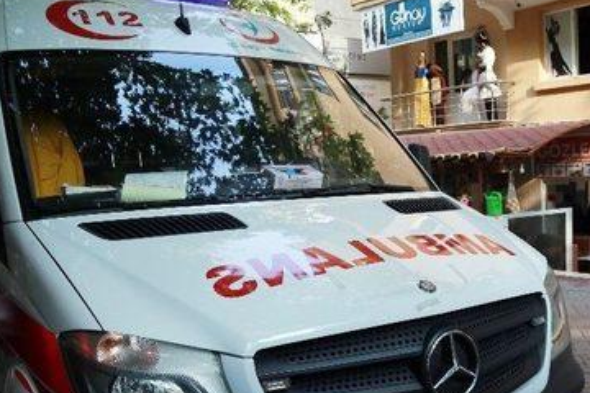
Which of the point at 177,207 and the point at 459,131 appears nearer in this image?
the point at 177,207

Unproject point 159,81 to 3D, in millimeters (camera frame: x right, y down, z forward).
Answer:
(-583, -500, 3428)

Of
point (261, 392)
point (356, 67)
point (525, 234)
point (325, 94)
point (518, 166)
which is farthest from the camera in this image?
point (356, 67)

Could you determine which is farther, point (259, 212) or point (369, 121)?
point (369, 121)

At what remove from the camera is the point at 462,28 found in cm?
1521

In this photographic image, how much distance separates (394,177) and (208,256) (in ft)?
4.41

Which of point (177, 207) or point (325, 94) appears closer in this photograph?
point (177, 207)

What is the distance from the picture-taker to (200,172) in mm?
3143

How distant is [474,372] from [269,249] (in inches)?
31.4

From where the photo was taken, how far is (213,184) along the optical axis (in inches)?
122

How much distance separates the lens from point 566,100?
551 inches

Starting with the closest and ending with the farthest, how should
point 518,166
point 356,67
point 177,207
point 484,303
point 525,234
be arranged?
point 484,303, point 177,207, point 525,234, point 518,166, point 356,67

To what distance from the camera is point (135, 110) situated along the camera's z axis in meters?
3.29

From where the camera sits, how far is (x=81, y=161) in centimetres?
307

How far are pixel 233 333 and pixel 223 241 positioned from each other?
21.7 inches

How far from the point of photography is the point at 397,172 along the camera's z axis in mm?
3622

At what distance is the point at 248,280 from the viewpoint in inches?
92.6

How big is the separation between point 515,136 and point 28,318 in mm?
12629

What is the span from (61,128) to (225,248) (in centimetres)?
102

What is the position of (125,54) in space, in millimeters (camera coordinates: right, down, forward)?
(-735, -616, 3468)

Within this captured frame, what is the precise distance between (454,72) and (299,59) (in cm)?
1377

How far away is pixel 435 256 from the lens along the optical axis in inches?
105

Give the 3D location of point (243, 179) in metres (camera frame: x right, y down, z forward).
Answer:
(-0.21, -0.07, 3.16)
